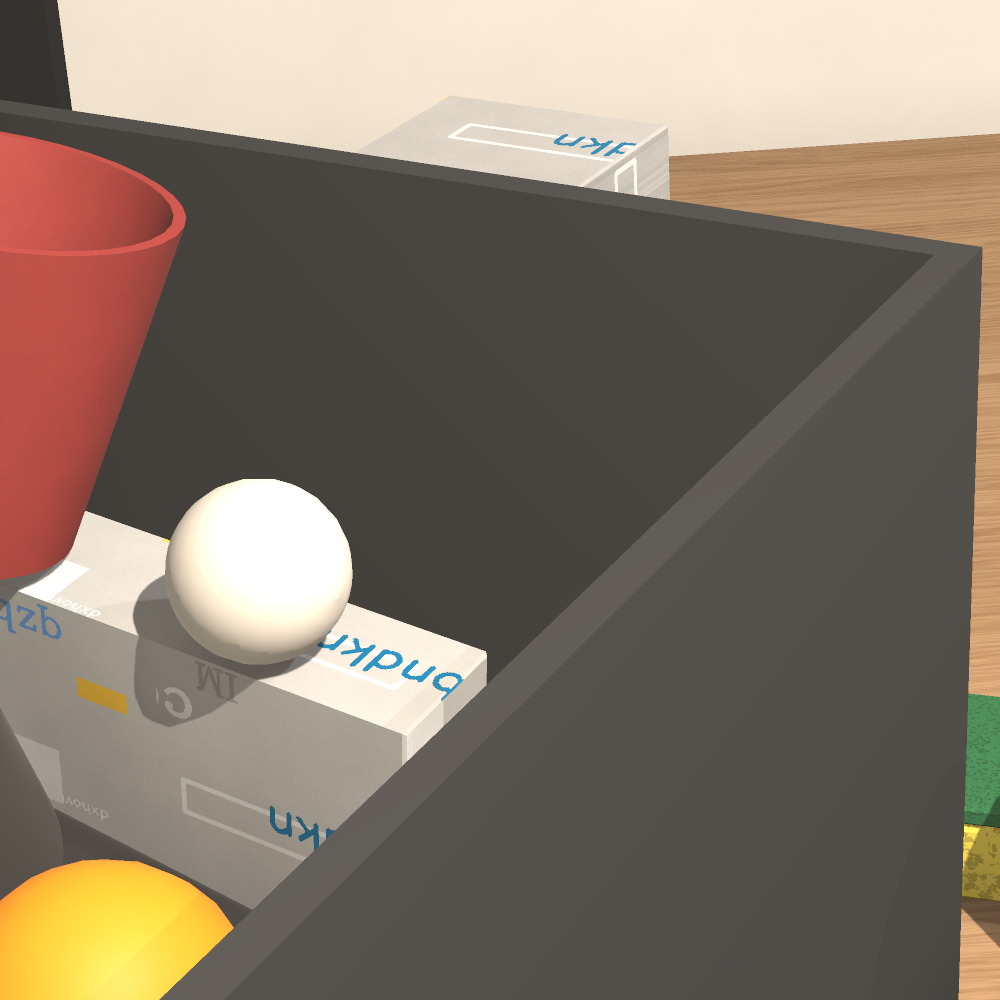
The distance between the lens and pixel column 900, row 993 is 26 inches.
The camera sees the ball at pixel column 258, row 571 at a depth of 23 inches.
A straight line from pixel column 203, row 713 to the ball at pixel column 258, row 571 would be 2 inches long.
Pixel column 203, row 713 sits 24 inches from the camera.
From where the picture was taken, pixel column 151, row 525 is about 31 inches away.
